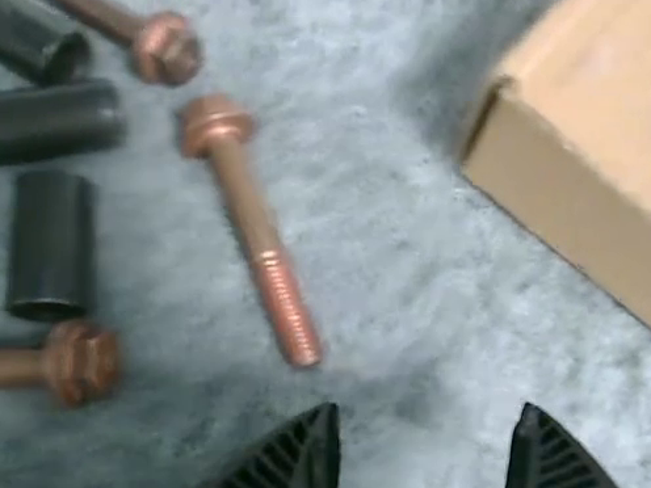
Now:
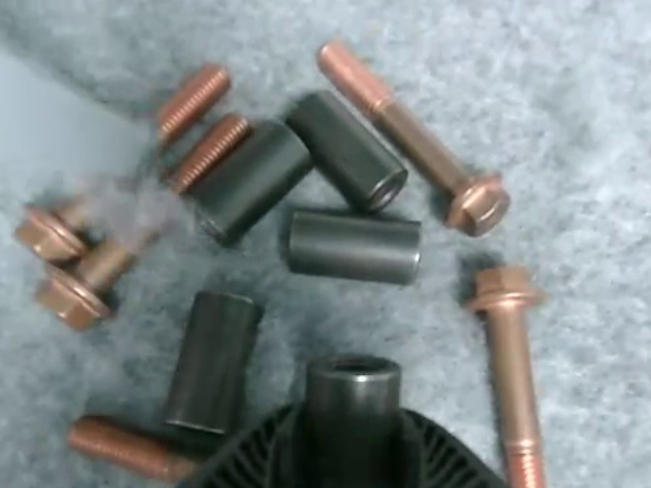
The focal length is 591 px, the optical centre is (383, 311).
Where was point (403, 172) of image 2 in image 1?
[76, 34]
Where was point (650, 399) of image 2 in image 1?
[384, 193]
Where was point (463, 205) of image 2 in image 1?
[146, 48]
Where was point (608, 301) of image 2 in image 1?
[326, 115]
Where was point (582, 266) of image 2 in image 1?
[293, 90]
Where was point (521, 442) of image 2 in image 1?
[263, 255]
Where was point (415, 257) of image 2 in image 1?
[109, 112]
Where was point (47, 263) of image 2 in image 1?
out of view
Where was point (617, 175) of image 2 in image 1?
[309, 1]
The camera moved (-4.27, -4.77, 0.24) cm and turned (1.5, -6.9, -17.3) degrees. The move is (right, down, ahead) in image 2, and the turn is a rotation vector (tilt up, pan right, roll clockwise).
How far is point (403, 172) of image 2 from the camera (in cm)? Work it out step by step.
In image 1: (76, 34)
Lens distortion: small
Corrected for the turn = (76, 34) rotated by (-1.5, 6.9, 17.3) degrees = (250, 0)
Shift in y = 0 - 172 = -172 px
Pixels from centre = 0 - 311 = -311 px
Depth = (focal length * move down - pixels from centre * move ahead) / shift = (591 * (-4.77) - (-311) * 0.24) / (-172) = (-2819.07 - (-74.64)) / (-172) = -2744.43 / (-172) = 16.0 cm
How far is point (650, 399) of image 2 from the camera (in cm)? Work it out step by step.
In image 1: (384, 193)
Lens distortion: small
Corrected for the turn = (384, 193) rotated by (-1.5, 6.9, 17.3) degrees = (487, 224)
Shift in y = 224 - 399 = -175 px
Pixels from centre = 224 - 311 = -87 px
Depth = (focal length * move down - pixels from centre * move ahead) / shift = (591 * (-4.77) - (-87) * 0.24) / (-175) = (-2819.07 - (-20.88)) / (-175) = -2798.19 / (-175) = 16.0 cm
